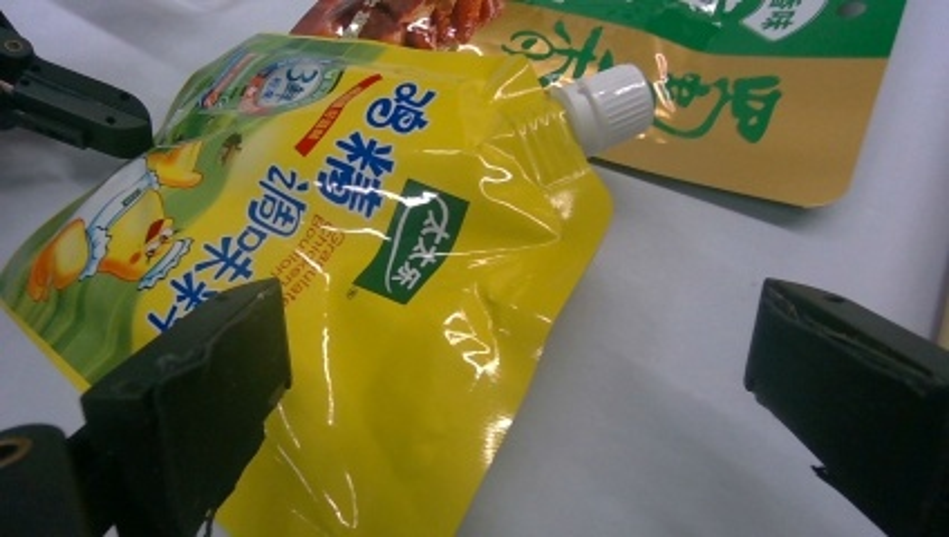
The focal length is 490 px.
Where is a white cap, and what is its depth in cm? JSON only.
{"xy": [607, 99], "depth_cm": 13.9}
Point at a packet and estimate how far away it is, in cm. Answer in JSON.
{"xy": [363, 171], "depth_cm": 13.0}
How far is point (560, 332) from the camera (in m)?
0.138
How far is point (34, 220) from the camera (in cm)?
19.8
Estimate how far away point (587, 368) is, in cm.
13.2
